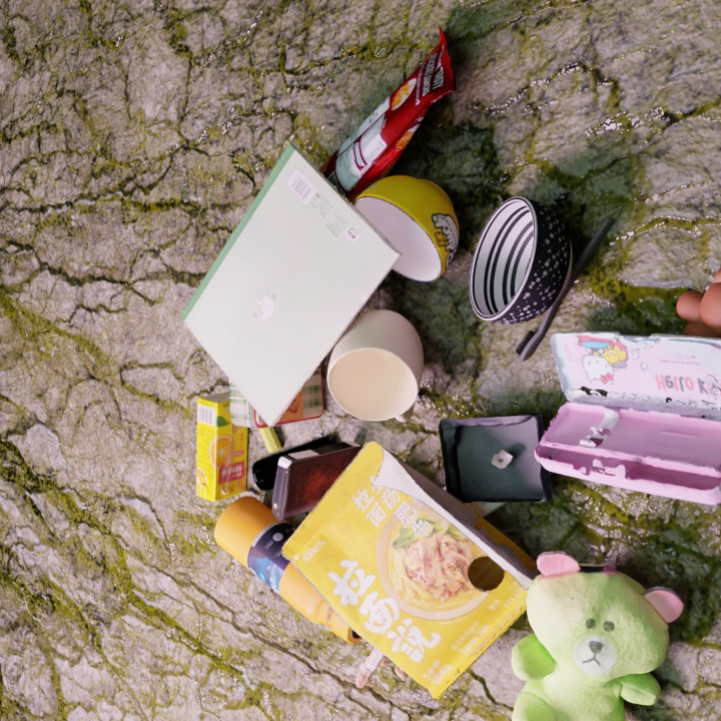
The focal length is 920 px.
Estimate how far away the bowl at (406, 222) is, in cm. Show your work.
Edge pixels: (378, 179), (437, 278)
Real size ≈ 12.0 cm
Size in pixels = √((437 - 378)² + (278 - 179)²) = 115 px
Distance = focal length · real size / size in pixels = 920 · 12.0 / 115 = 96.0 cm
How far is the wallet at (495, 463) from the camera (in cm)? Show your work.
Edge pixels: (444, 475), (549, 475)
Real size ≈ 10.6 cm
Size in pixels = 549 - 444 = 105 px
Distance = focal length · real size / size in pixels = 920 · 10.6 / 105 = 92.9 cm
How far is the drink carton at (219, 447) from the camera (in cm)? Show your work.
Edge pixels: (222, 393), (221, 500)
Real size ≈ 13.9 cm
Size in pixels = √((222 - 221)² + (500 - 393)²) = 107 px
Distance = focal length · real size / size in pixels = 920 · 13.9 / 107 = 119.5 cm
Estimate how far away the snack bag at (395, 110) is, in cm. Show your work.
Edge pixels: (450, 56), (337, 186)
Real size ≈ 18.0 cm
Size in pixels = √((450 - 337)² + (186 - 56)²) = 172 px
Distance = focal length · real size / size in pixels = 920 · 18.0 / 172 = 96.3 cm
